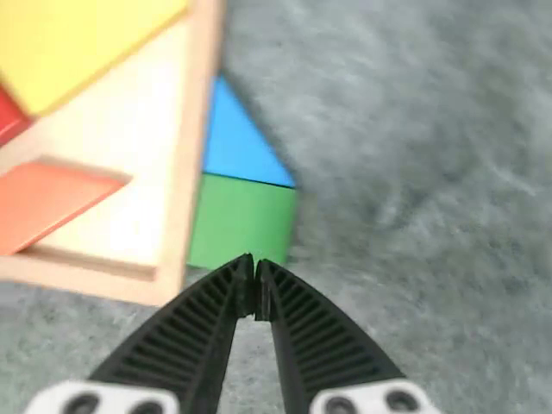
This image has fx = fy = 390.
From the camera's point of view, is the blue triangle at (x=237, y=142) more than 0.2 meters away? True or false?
False.
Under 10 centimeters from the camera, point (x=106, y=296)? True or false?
False.
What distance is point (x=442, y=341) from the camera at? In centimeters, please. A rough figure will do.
16 centimeters.
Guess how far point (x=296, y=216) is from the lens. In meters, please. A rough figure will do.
0.15 meters.
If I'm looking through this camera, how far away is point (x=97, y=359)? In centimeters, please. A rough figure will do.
16 centimeters.
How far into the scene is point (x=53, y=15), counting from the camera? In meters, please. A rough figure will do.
0.13 meters.
